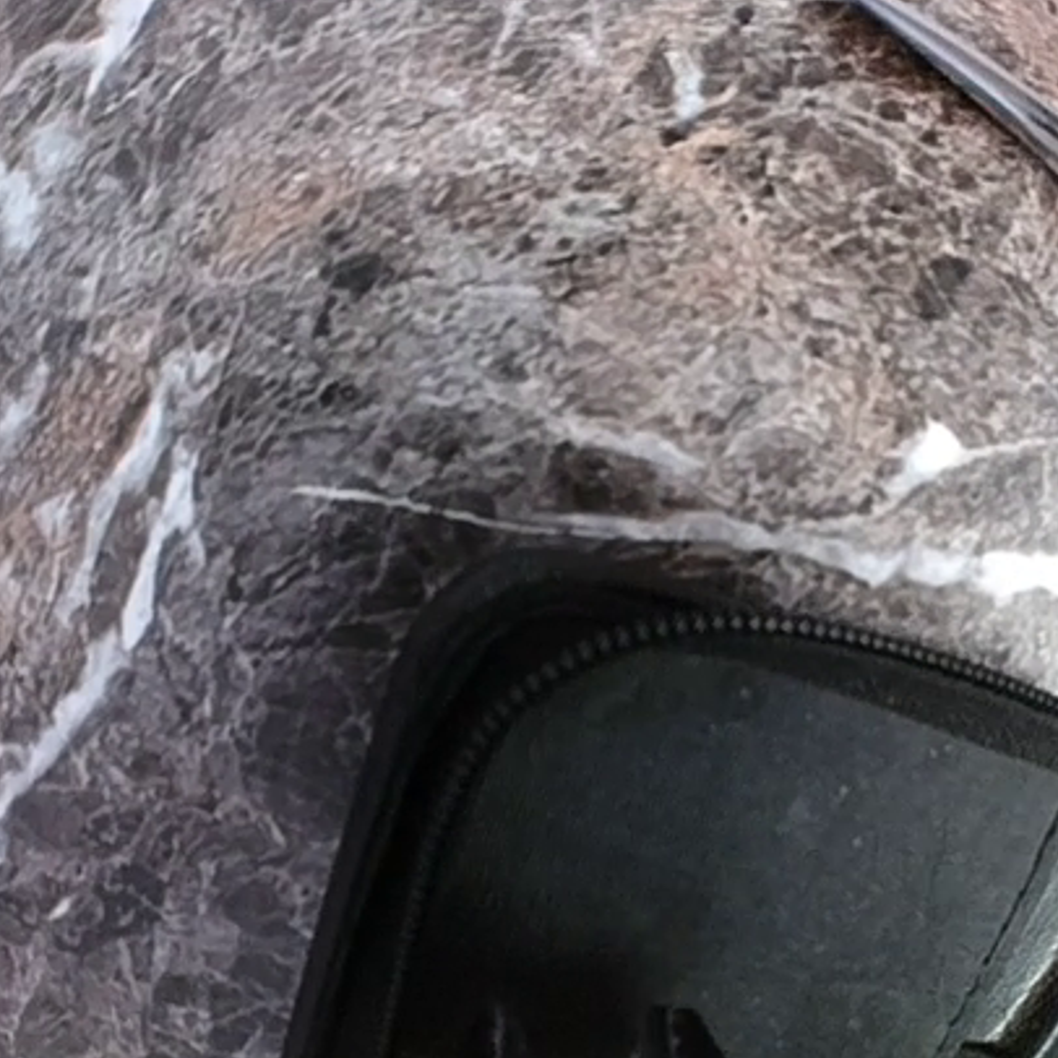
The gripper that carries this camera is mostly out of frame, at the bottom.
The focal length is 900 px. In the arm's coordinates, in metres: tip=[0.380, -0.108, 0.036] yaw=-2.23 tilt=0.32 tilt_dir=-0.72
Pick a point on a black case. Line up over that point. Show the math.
Black case: pixel (720, 897)
Where the gripper would land: (585, 988)
Gap right in the image ≈ 0.017 m
Gap up in the image ≈ 0.013 m
Image right, in the arm's axes = (cos(yaw), sin(yaw)) = (cos(-2.23), sin(-2.23)) = (-0.612, -0.790)
Image up, in the arm's axes = (-sin(yaw), cos(yaw)) = (0.790, -0.612)
Move = gap right · image right + gap up · image up = 0.017 · (-0.612, -0.790) + 0.013 · (0.790, -0.612) = (0.000, -0.021) m
New position = tip + move = (0.380, -0.108) + (0.000, -0.021) = (0.380, -0.129) m
Length of the move = √(0.000² + (-0.021)²) = 0.021 m
Lined up to begin with (within 0.02 m)? 0.021 ≥ 0.02, so no
